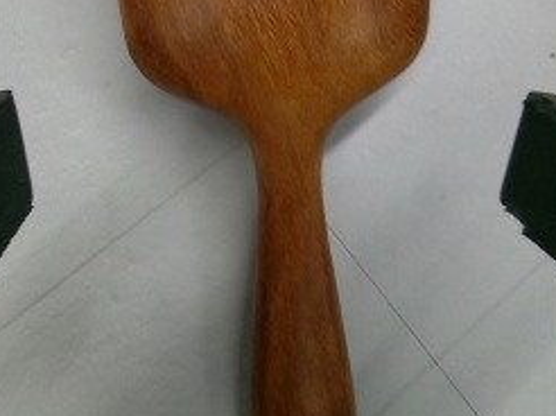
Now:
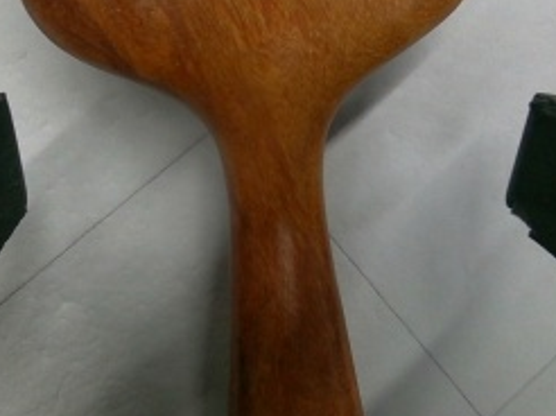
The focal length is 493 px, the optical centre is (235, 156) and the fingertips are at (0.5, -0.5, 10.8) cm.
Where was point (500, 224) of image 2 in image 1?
[457, 219]
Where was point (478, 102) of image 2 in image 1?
[432, 129]
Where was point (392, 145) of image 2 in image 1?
[370, 158]
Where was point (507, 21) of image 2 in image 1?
[452, 71]
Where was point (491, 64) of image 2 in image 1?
[441, 101]
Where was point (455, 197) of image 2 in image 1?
[417, 197]
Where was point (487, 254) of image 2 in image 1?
[438, 239]
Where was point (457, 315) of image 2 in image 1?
[417, 283]
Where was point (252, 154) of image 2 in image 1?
[276, 155]
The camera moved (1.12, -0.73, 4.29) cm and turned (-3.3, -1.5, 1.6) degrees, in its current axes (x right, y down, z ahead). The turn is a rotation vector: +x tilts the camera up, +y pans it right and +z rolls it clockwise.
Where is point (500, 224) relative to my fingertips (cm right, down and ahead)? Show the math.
Match in image 1: (457, 219)
Lens distortion: small
With the camera's turn undone = (457, 219) rotated by (3.3, 1.5, -1.6) degrees = (473, 184)
Shift in y = 184 - 224 = -40 px
Pixels from centre = 184 - 156 = 28 px
Depth = (focal length × move down - pixels from centre × move ahead) / shift = (493 × (-0.73) - 28 × 4.29) / (-40) = (-359.89 - 120.12) / (-40) = -480.01 / (-40) = 12.0 cm
Right of the camera = (x - centre x) × depth / focal length = (500 - 235) × 12.0 / 493 = 6.5 cm
Down from the camera = (y - centre y) × depth / focal length = (224 - 156) × 12.0 / 493 = 1.7 cm
Offset = (right, down, depth) - fingertips = (6.5, 1.7, 12.0) - (0.5, -0.5, 10.8) = (6.0, 2.2, 1.2) cm
Between the fingers? no
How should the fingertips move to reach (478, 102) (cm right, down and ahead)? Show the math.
Match in image 1: (432, 129)
Lens distortion: small
With the camera's turn undone = (432, 129) rotated by (3.3, 1.5, -1.6) degrees = (447, 94)
Shift in x = 447 - 478 = -31 px
Pixels from centre = 447 - 235 = 212 px
Depth = (focal length × move right - pixels from centre × move ahead) / shift = (493 × 1.12 - 212 × 4.29) / (-31) = (552.16 - 909.48) / (-31) = -357.32 / (-31) = 11.5 cm
Right of the camera = (x - centre x) × depth / focal length = (478 - 235) × 11.5 / 493 = 5.7 cm
Down from the camera = (y - centre y) × depth / focal length = (102 - 156) × 11.5 / 493 = -1.3 cm
Offset = (right, down, depth) - fingertips = (5.7, -1.3, 11.5) - (0.5, -0.5, 10.8) = (5.2, -0.8, 0.7) cm
Between the fingers? no
